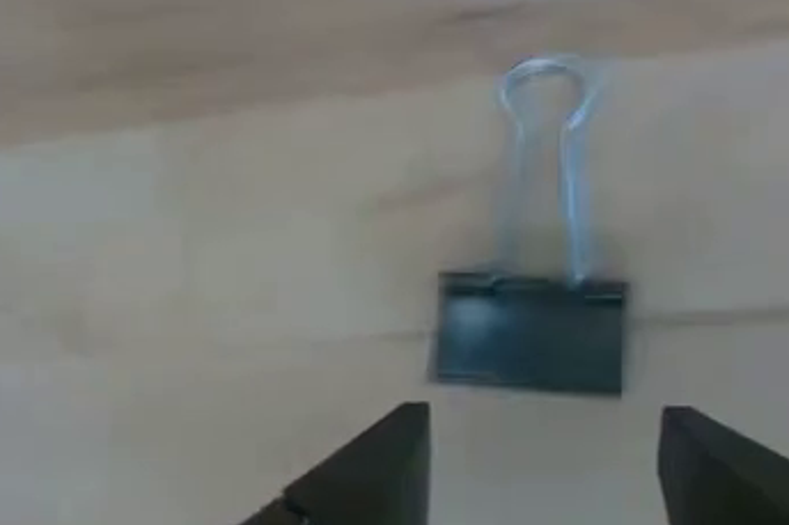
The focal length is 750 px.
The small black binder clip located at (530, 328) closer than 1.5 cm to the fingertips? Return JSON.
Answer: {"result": false}
